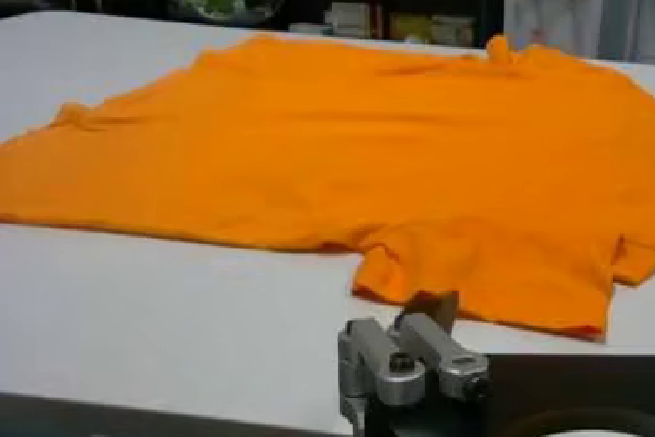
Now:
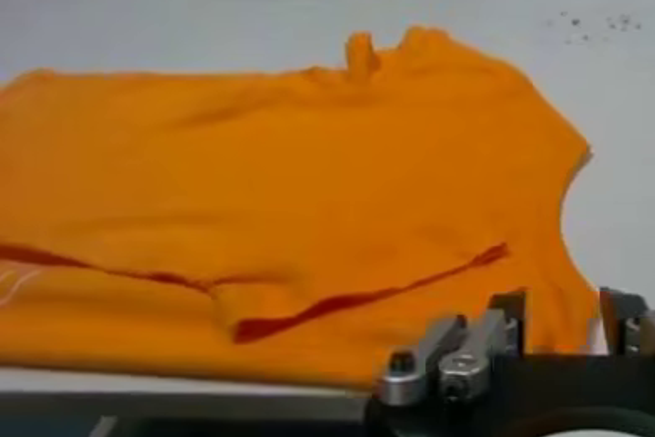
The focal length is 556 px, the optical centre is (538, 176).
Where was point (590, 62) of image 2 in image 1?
out of view
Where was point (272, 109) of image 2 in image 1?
[345, 147]
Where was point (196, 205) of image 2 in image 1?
[271, 230]
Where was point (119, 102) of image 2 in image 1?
[191, 124]
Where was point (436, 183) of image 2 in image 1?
[521, 237]
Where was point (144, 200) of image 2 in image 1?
[217, 219]
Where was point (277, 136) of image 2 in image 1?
[352, 173]
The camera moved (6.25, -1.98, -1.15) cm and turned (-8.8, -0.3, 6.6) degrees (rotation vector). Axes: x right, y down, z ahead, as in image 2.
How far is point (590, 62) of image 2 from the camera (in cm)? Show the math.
Match in image 1: out of view, so can't triangulate
Depth by eye: about 52.9 cm
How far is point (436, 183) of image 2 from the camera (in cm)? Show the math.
Match in image 1: (521, 237)
Lens distortion: small
With the camera's turn undone = (521, 237) rotated by (8.8, 0.3, -6.6) degrees = (526, 153)
Disparity in x = 526 - 436 = 90 px
Pixels from centre = 526 - 538 = -12 px
Depth = (focal length * move right - pixels from centre * move ahead) / disparity = (556 * 6.25 - (-12) * (-1.15)) / 90 = (3475 - 13.8) / 90 = 3461.2 / 90 = 38.5 cm
